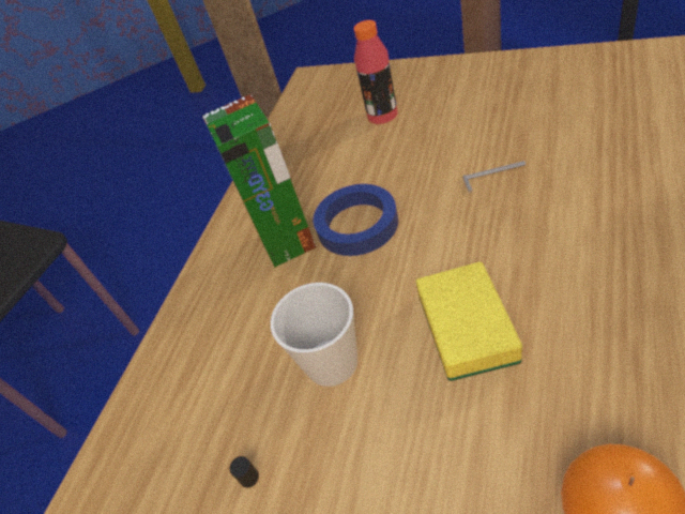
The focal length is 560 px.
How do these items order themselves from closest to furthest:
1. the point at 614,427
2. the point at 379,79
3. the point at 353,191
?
1. the point at 614,427
2. the point at 353,191
3. the point at 379,79

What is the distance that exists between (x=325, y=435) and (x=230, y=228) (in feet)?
1.150

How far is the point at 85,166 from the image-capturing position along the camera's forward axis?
266.3cm

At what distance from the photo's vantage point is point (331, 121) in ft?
2.983

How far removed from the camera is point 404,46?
271.3 centimetres

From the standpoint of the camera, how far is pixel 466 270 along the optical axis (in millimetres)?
607

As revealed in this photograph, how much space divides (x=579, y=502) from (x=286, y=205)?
1.362ft

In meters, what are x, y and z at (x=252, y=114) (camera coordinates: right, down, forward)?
(-0.097, -0.154, 0.601)

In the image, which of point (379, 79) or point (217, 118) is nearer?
point (217, 118)

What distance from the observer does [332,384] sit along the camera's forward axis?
582mm

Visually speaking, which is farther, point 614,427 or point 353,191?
point 353,191

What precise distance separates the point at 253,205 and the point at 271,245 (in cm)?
6.9

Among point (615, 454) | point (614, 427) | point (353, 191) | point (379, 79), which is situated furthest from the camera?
point (379, 79)

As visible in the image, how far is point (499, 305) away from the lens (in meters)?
0.569

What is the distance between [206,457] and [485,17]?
179.0 cm

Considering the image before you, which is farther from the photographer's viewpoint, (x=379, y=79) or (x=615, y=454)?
(x=379, y=79)

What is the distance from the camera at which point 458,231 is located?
689mm

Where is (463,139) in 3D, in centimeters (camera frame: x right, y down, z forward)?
(17.0, -16.4, 80.3)

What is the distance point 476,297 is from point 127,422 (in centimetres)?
40.0

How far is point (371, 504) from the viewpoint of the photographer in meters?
0.497

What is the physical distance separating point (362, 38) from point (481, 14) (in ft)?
4.081

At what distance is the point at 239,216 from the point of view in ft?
2.629

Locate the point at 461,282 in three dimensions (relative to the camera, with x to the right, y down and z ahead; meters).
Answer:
(0.124, 0.026, 0.598)
